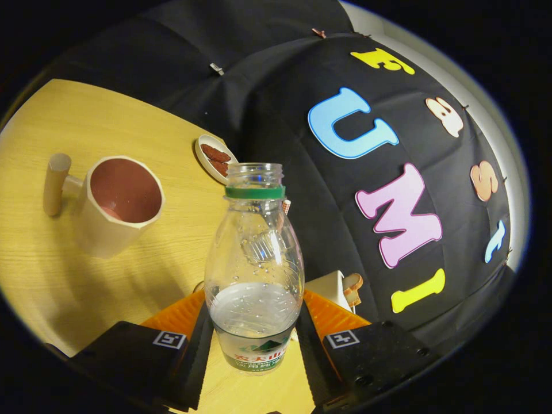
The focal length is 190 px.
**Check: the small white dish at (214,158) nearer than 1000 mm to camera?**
Yes.

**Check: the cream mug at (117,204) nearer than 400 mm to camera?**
Yes.

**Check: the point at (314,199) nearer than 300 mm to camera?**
No.

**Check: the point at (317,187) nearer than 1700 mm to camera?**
Yes.

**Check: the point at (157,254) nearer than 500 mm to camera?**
Yes.

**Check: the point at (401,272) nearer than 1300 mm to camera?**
Yes.

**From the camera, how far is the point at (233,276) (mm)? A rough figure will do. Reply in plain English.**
Along the camera's viewing axis, the point at (233,276) is 91 mm out.

